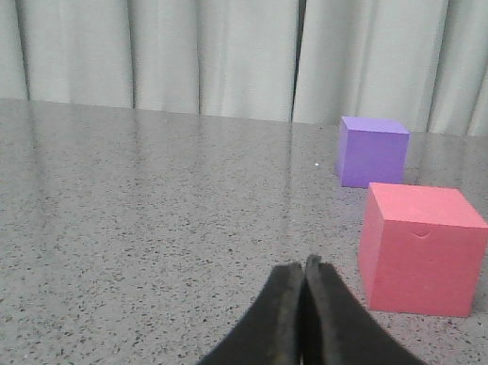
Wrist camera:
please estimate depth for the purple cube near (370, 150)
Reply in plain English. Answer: The purple cube near (370, 150) lies at roughly 454 millimeters from the camera.
